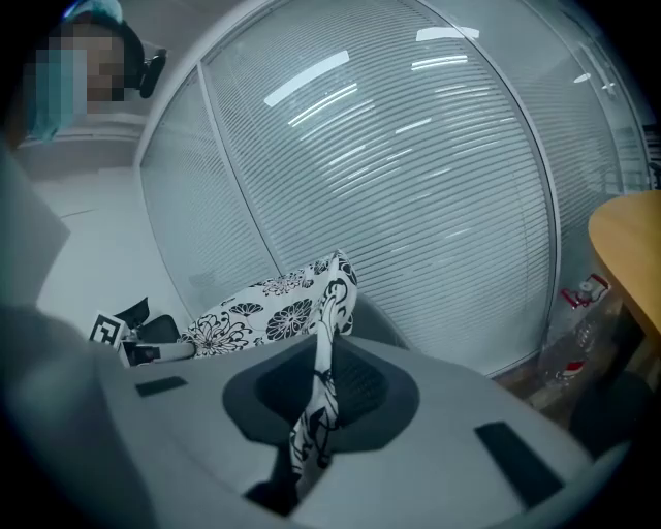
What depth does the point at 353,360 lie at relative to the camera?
7.7cm

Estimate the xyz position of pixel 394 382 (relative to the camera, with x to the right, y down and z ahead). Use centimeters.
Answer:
(2.5, 4.8, 5.0)

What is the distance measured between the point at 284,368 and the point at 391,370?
0.052m

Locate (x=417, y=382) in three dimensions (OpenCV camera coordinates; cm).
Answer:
(3.4, 4.8, 4.8)

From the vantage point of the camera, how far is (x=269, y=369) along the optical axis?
60 millimetres

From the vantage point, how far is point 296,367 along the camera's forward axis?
7.6cm

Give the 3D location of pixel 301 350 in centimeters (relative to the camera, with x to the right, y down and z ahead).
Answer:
(-1.7, 5.1, 8.1)

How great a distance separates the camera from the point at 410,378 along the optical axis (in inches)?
2.01

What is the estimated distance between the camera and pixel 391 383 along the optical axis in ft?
0.164

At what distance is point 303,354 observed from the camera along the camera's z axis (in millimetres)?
81

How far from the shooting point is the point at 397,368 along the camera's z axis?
0.060m

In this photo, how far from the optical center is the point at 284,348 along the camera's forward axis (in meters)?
0.081

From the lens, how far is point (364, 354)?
7.5cm
